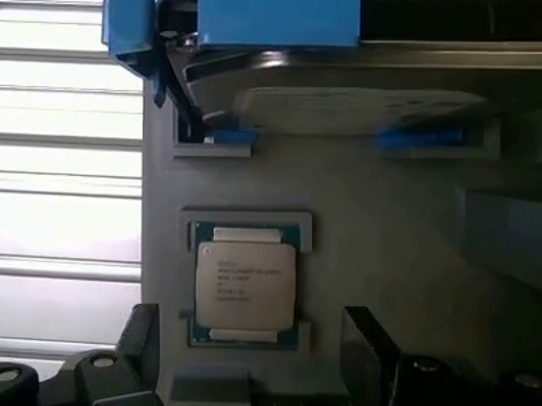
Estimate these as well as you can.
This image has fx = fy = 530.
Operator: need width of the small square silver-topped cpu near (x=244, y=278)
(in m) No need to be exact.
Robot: 0.04 meters.
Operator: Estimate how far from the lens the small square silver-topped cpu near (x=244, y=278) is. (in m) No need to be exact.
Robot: 0.22 meters.
